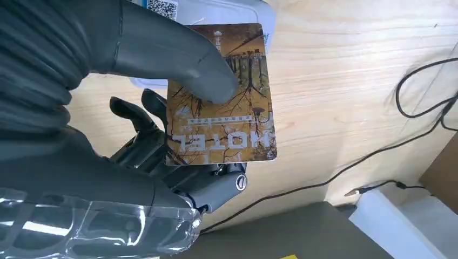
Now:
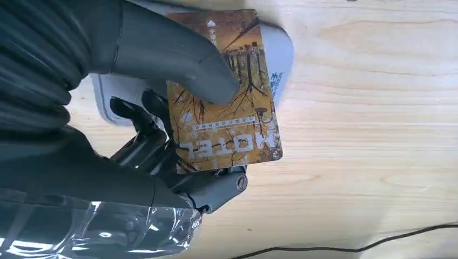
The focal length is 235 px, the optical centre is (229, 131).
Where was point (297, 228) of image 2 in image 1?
[279, 174]
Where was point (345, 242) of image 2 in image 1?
[314, 180]
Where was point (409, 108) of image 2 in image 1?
[346, 59]
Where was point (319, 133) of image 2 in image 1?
[291, 85]
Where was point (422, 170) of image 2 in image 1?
[359, 107]
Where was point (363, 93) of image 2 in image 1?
[317, 50]
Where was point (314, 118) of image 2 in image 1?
[287, 74]
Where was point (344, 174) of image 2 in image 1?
[309, 119]
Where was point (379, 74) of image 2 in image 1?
[326, 34]
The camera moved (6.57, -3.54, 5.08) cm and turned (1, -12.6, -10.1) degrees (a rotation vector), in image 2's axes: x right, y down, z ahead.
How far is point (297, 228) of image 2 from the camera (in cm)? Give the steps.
Match in image 1: (279, 174)
Lens distortion: small
With the camera's turn undone = (279, 174) rotated by (-1, 12.6, 10.1) degrees = (327, 195)
Disparity in y = 195 - 228 = -33 px
Pixels from centre = 195 - 131 = 64 px
Depth = (focal length * move down - pixels from centre * move ahead) / disparity = (235 * (-3.54) - 64 * 5.08) / (-33) = (-831.9 - 325.12) / (-33) = -1157.02 / (-33) = 35.1 cm
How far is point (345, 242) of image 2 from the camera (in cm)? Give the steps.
Match in image 1: (314, 180)
Lens distortion: small
With the camera's turn undone = (314, 180) rotated by (-1, 12.6, 10.1) degrees = (367, 211)
Disparity in y = 211 - 242 = -31 px
Pixels from centre = 211 - 131 = 80 px
Depth = (focal length * move down - pixels from centre * move ahead) / disparity = (235 * (-3.54) - 80 * 5.08) / (-31) = (-831.9 - 406.4) / (-31) = -1238.3 / (-31) = 39.9 cm
